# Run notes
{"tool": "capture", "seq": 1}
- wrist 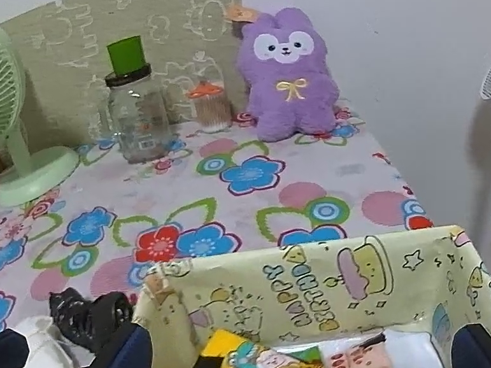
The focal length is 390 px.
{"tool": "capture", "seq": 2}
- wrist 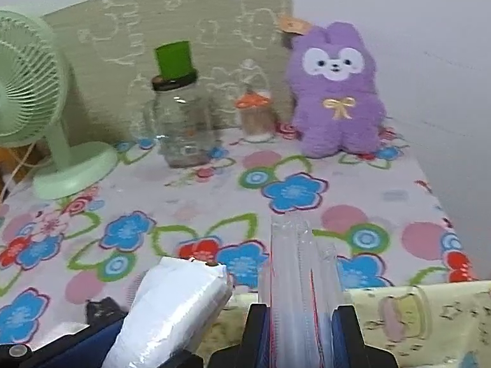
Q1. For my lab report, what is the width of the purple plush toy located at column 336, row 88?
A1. 13.0 cm

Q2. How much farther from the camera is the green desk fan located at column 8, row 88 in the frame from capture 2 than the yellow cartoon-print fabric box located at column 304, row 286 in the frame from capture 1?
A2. 15.9 cm

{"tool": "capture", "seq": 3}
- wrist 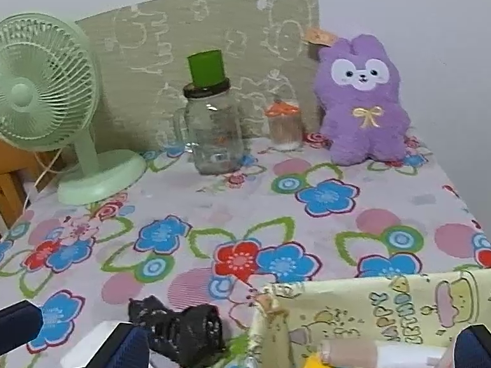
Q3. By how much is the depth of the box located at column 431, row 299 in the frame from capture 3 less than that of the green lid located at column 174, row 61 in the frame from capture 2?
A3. 25.1 cm

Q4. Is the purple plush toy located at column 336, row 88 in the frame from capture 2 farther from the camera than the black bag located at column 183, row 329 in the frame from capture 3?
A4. yes

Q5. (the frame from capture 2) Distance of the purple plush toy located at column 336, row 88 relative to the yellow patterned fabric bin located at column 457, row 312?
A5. 39.9 cm

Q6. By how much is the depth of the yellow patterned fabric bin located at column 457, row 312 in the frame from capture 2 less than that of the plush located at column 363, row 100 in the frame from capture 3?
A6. 32.9 cm

